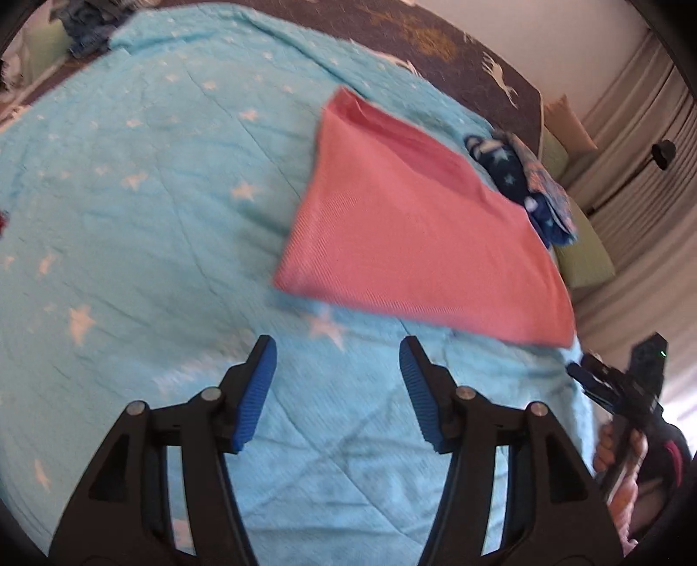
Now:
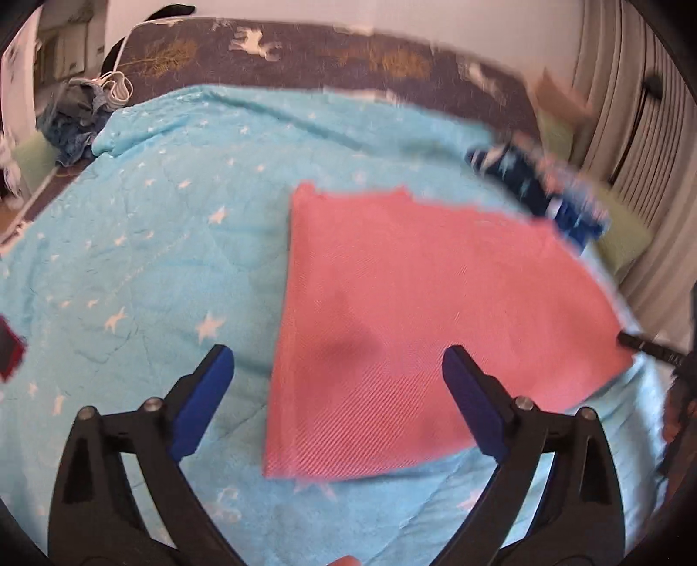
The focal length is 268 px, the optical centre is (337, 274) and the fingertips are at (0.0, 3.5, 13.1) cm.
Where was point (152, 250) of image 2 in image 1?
[178, 132]
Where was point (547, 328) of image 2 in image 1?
[507, 281]
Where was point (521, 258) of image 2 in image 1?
[496, 225]
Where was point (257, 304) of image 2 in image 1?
[286, 185]
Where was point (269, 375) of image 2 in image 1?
[291, 238]
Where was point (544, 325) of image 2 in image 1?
[505, 278]
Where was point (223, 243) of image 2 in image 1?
[254, 136]
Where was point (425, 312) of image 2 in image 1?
[419, 229]
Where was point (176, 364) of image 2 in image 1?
[206, 217]
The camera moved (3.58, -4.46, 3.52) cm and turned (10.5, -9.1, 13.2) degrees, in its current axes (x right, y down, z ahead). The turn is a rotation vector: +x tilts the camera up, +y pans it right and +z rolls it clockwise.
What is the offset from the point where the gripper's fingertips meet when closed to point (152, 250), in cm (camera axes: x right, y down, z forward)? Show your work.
Match in image 1: (178, 132)
Lens distortion: too large to triangulate
Depth by eye ≈ 22.9 cm
Right of the camera ≈ -19.2 cm
Down from the camera ≈ -2.6 cm
From the fingertips = (right, down, depth) − fingertips = (-19.2, -2.6, 22.9) − (0.0, 3.5, 13.1) = (-19.2, -6.1, 9.8) cm
Between the fingers? no
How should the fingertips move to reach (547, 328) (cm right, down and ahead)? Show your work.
Match in image 1: (507, 281)
Lens distortion: too large to triangulate
Depth by eye ≈ 17.8 cm
Right of the camera ≈ 18.4 cm
Down from the camera ≈ 4.7 cm
From the fingertips = (right, down, depth) − fingertips = (18.4, 4.7, 17.8) − (0.0, 3.5, 13.1) = (18.4, 1.2, 4.7) cm
Between the fingers? no
